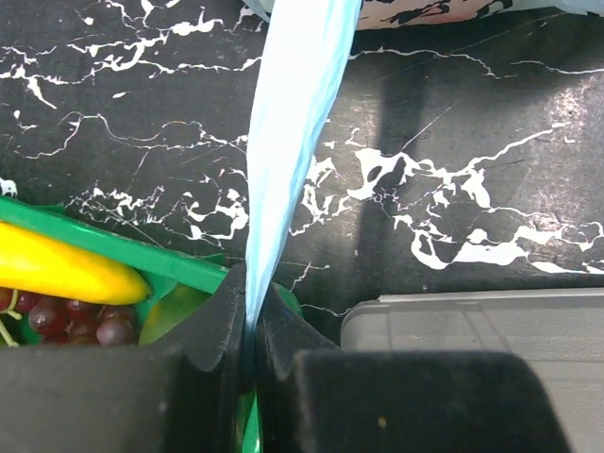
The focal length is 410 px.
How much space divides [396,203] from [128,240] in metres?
0.14

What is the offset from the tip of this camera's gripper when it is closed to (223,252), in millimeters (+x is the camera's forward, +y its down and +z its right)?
(97, -3, -29)

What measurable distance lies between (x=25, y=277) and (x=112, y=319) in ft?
0.17

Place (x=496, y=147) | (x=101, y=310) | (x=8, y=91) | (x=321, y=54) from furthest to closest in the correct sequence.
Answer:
(x=8, y=91), (x=101, y=310), (x=496, y=147), (x=321, y=54)

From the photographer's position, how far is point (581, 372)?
160 millimetres

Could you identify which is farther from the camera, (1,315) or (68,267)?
(1,315)

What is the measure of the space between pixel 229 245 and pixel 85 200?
11.5 centimetres

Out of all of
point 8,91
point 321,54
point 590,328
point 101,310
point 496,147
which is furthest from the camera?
point 8,91

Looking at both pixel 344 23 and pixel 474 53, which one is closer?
pixel 344 23

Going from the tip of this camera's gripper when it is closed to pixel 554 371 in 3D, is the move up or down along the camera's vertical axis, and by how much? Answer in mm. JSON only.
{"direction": "down", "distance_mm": 35}

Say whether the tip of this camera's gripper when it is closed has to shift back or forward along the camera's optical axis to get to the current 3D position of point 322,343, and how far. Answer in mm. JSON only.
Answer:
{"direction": "back", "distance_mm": 64}

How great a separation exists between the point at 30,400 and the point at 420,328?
0.536 ft

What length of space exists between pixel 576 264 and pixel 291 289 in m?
0.14

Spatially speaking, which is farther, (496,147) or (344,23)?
(496,147)

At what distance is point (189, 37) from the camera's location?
0.25 m

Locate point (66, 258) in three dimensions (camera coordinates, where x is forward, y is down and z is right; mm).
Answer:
(214, 18, -131)

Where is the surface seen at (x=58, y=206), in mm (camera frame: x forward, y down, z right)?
(270, -14, -172)

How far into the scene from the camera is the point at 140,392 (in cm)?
3.0

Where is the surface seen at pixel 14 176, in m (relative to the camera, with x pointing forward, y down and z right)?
(0.287, -0.038, -0.219)

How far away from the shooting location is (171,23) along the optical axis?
0.822 ft

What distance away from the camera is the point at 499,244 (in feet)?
0.69

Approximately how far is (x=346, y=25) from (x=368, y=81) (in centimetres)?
13.3

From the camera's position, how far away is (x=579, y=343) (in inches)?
6.30

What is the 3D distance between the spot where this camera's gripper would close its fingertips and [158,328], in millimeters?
76

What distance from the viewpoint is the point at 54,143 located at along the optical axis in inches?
10.87

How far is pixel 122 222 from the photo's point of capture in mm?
263

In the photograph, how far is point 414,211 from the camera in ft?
0.72
